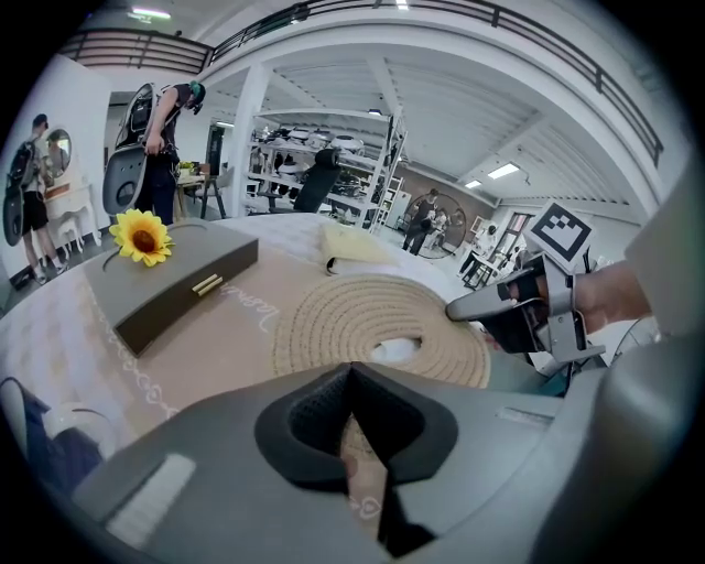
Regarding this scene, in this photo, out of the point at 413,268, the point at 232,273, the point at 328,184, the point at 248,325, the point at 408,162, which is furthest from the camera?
the point at 408,162

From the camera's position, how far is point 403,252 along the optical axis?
614 mm

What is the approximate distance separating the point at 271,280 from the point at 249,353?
13.5 cm

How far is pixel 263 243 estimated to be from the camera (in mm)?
351

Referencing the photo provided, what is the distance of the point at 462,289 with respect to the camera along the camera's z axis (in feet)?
11.484

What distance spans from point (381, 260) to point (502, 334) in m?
0.255

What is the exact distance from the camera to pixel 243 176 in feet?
6.438

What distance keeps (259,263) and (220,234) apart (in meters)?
0.086

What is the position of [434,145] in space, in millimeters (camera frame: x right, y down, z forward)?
(2091, -3448, 3301)

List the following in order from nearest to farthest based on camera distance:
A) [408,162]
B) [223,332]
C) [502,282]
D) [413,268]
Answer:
[502,282]
[223,332]
[413,268]
[408,162]

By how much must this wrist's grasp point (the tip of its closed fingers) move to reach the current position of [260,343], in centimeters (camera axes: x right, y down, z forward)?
(-10.9, 1.6, 5.4)

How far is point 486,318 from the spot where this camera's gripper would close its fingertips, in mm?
151

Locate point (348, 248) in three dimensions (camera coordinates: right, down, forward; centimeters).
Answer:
(-0.8, -7.0, 35.2)

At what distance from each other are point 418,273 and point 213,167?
696.3cm

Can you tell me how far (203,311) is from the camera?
164mm

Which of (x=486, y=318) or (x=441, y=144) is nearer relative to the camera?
(x=486, y=318)

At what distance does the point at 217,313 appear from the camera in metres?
0.171

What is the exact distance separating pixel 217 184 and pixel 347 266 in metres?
2.461

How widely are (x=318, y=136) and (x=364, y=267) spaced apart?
1946 millimetres

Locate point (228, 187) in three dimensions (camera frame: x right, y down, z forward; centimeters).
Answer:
(-183.0, -137.6, 193.2)

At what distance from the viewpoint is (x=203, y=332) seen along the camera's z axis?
0.144 metres

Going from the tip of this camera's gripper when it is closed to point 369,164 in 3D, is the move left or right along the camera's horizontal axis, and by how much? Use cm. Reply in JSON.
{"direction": "right", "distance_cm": 15.1}

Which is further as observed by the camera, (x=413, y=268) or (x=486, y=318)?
(x=413, y=268)

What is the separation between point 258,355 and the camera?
0.152 meters

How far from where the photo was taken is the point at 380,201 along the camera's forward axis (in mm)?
1938

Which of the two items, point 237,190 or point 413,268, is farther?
point 237,190
